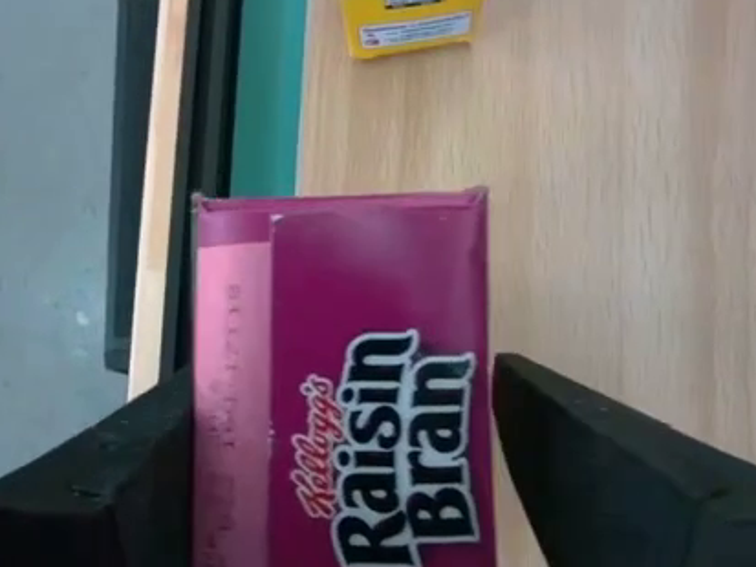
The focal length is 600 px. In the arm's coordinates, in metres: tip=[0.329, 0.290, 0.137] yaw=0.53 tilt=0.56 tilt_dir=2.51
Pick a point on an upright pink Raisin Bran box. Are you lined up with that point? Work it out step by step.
Upright pink Raisin Bran box: at (341, 397)
Spot straight below the gripper: (363, 377)
Error right in the image: about 0.002 m
Error up in the image: about -0.002 m
Image right, in the arm's axes = (cos(yaw), sin(yaw)) = (cos(0.53), sin(0.53)) = (0.863, 0.506)
Image up, in the arm's axes = (-sin(yaw), cos(yaw)) = (-0.506, 0.863)
Move = error right * image right + error up * image up = 0.002 * (0.863, 0.506) + (-0.002) * (-0.506, 0.863) = (0.003, -0.001) m
Target = tip + move = (0.329, 0.290) + (0.003, -0.001) = (0.332, 0.289) m
Length of the move = sqrt(0.003^2 + (-0.001)^2) = 0.003 m
Lined up (within 0.02 m)? 0.003 < 0.02, so yes
